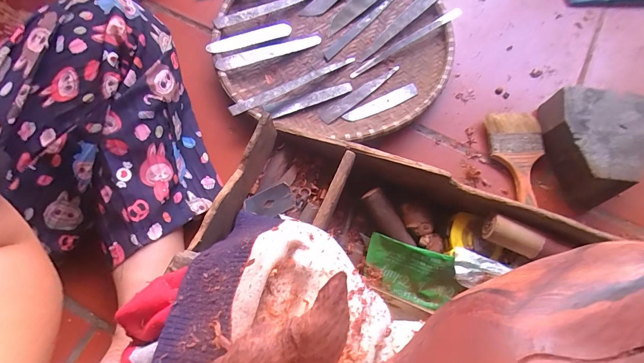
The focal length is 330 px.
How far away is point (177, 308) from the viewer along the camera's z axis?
0.760 ft

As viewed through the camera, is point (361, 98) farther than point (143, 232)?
Yes

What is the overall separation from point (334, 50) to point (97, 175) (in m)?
0.349

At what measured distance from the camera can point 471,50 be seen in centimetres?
48.9

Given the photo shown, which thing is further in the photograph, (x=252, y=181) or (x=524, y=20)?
(x=524, y=20)

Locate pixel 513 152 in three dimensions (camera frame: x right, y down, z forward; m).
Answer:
(0.250, -0.038, 0.429)

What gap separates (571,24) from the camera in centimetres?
49.2

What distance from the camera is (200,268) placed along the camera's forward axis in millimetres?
249

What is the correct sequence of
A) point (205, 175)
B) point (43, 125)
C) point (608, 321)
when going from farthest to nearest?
point (205, 175), point (43, 125), point (608, 321)

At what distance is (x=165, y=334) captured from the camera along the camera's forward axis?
0.716 ft

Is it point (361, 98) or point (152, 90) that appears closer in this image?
point (152, 90)

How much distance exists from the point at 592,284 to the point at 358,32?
457 mm

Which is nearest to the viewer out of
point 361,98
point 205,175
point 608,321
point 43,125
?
point 608,321

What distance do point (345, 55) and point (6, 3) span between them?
1.453 feet

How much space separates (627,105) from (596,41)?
6.44 inches

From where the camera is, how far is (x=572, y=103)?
15.36 inches

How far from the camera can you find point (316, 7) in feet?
1.665

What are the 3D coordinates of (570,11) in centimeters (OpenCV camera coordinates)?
(37.5, -25.7, 49.5)

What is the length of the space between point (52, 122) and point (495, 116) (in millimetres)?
512

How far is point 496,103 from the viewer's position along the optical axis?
0.463 metres

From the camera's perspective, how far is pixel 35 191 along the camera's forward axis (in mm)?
326

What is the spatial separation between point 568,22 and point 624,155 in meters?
0.246

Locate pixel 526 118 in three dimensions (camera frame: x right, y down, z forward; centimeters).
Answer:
(26.9, -8.2, 43.2)
